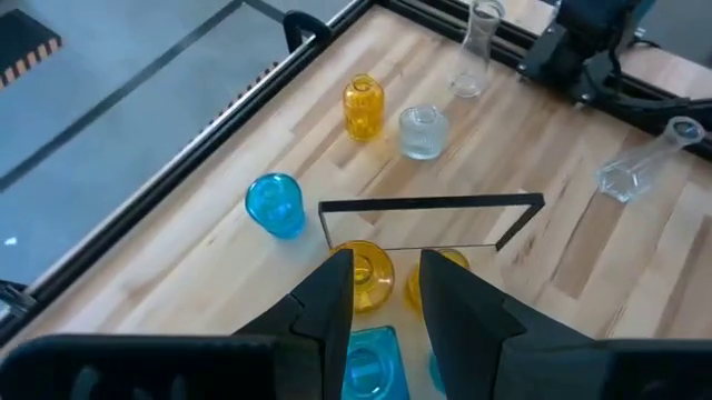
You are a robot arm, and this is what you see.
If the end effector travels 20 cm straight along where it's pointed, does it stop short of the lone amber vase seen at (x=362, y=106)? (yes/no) Yes
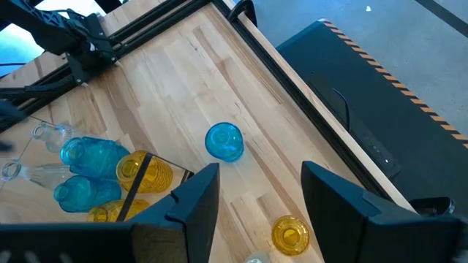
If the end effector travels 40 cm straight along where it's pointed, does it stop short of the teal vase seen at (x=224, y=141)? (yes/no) No
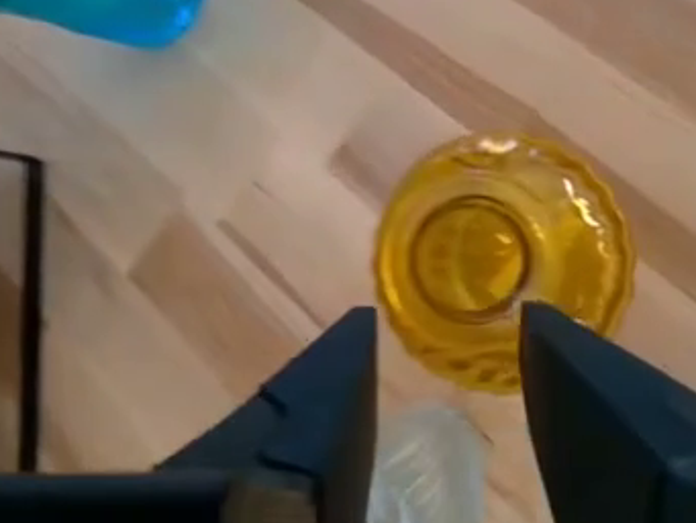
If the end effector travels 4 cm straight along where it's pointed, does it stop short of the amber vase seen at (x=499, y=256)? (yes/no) No
